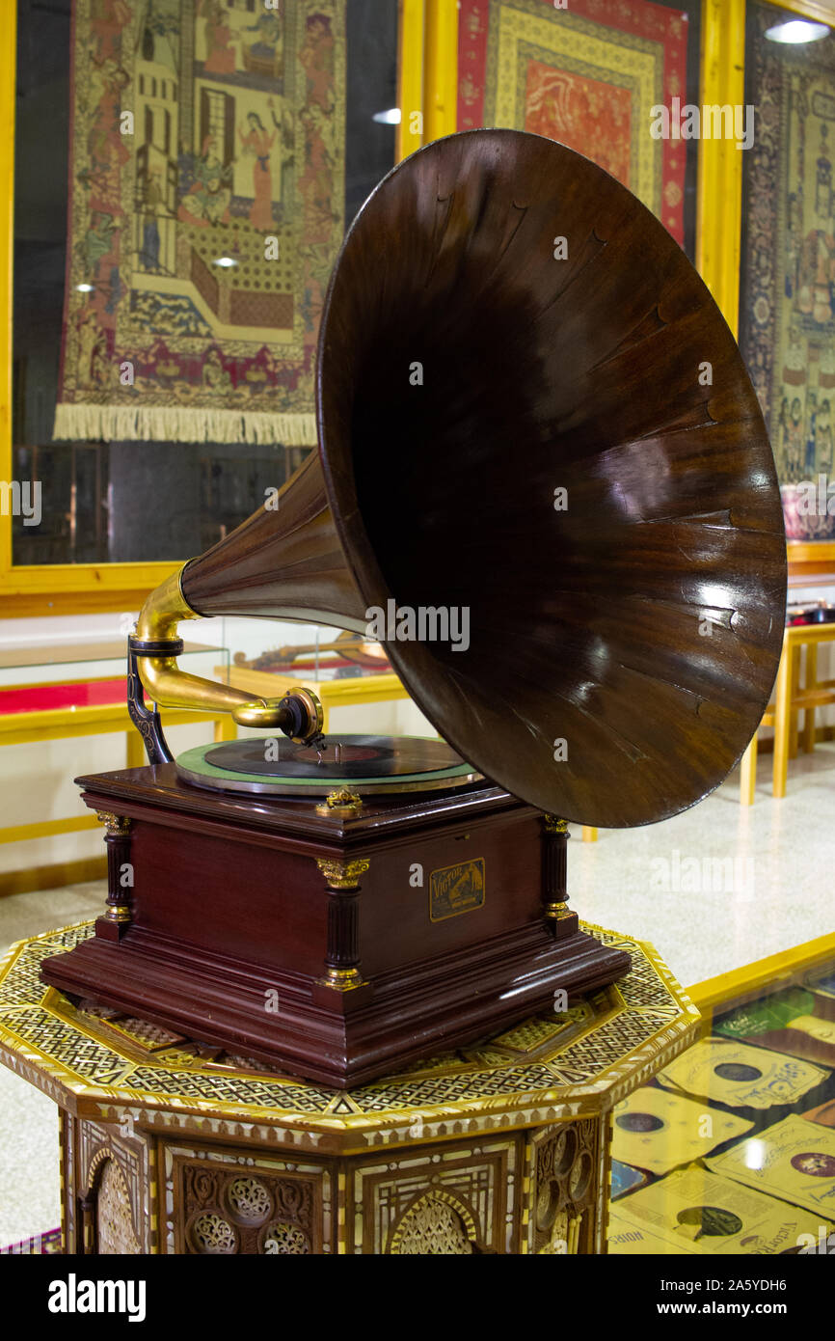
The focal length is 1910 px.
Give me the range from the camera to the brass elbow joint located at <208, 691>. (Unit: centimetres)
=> approximately 171.2 centimetres
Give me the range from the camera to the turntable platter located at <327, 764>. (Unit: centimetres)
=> approximately 168.5 centimetres
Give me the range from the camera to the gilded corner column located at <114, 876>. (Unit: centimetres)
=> approximately 172.5 centimetres
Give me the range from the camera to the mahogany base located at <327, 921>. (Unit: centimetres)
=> approximately 155.5 centimetres
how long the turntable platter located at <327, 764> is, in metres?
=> approximately 0.261 metres
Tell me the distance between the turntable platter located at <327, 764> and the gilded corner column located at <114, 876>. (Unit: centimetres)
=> approximately 22.3 centimetres
